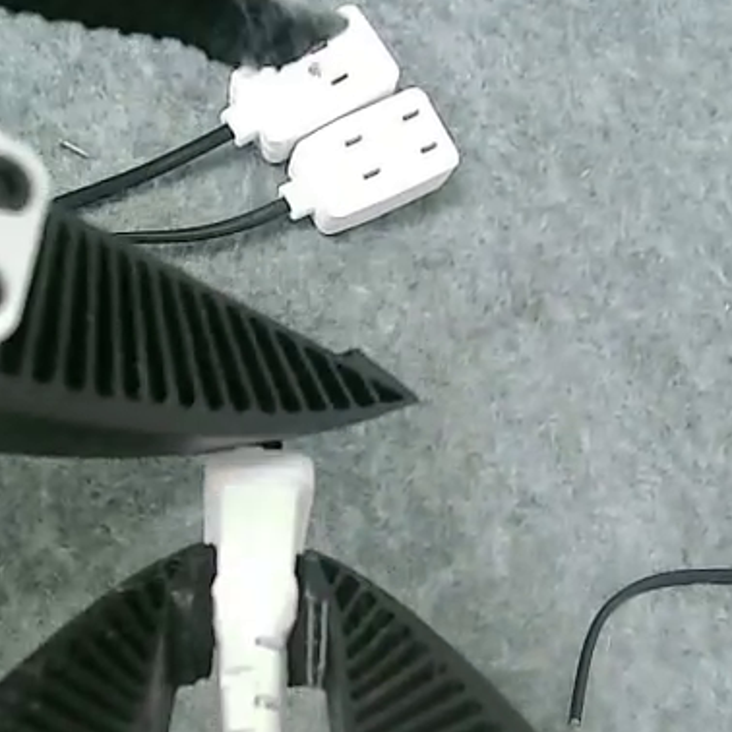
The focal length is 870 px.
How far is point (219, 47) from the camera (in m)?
0.12
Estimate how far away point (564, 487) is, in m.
0.29
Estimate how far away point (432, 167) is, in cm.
27.9
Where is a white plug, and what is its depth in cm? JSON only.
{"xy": [277, 105], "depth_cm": 27.2}
